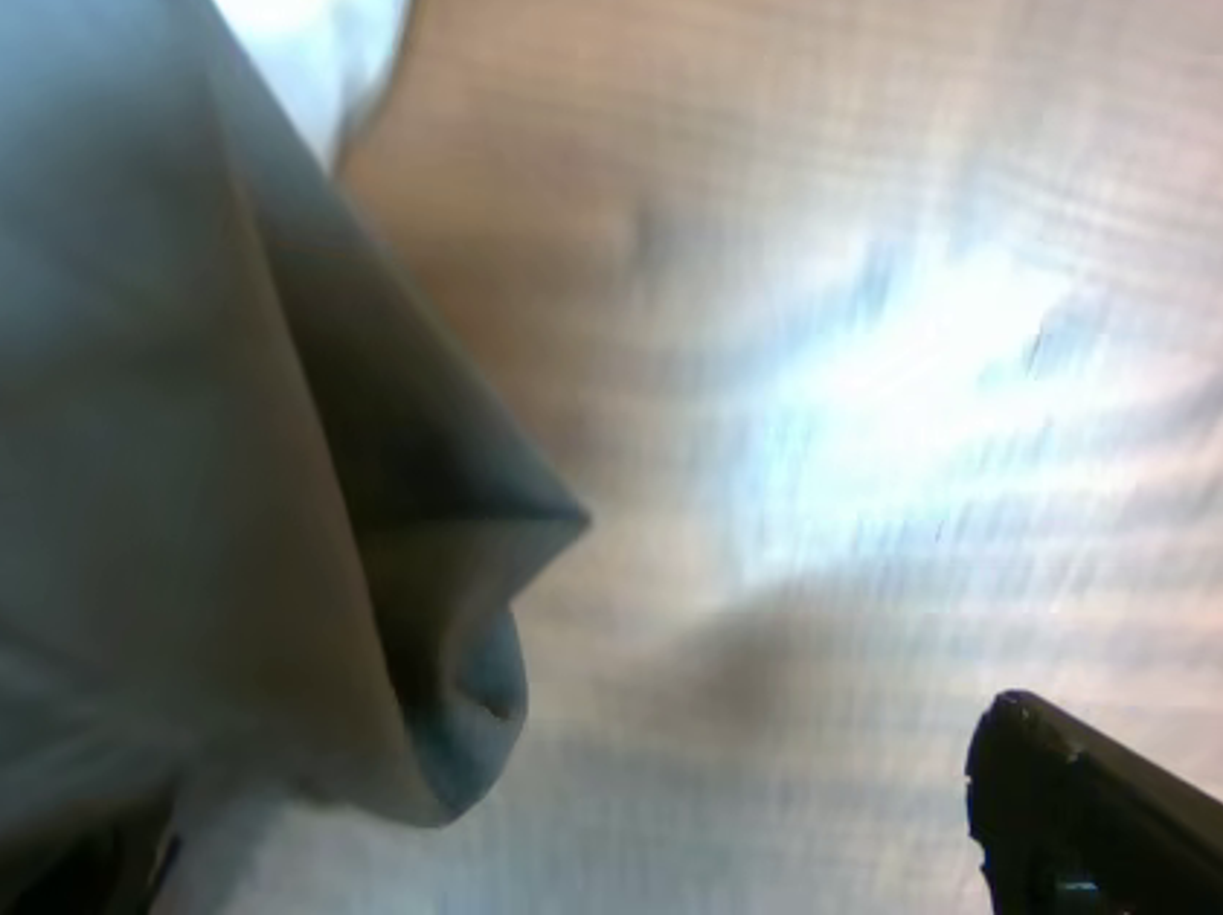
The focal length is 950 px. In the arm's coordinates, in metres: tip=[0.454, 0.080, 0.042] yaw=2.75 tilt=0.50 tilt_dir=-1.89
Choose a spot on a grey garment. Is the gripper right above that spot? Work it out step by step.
Grey garment: at (108, 506)
Going straight down, the gripper lands at: (587, 630)
Offset right in the image ~ -0.074 m
Offset up in the image ~ 0.018 m
Image right, in the arm's axes = (cos(yaw), sin(yaw)) = (cos(2.75), sin(2.75)) = (-0.924, 0.382)
Image up, in the arm's axes = (-sin(yaw), cos(yaw)) = (-0.382, -0.924)
Move = offset right * image right + offset up * image up = -0.074 * (-0.924, 0.382) + 0.018 * (-0.382, -0.924) = (0.062, -0.045) m
Target = tip + move = (0.454, 0.080) + (0.062, -0.045) = (0.516, 0.035) m
Length of the move = sqrt(0.062**2 + (-0.045)**2) = 0.077 m
Lined up (within 0.02 m)? 0.077 >= 0.02, so no
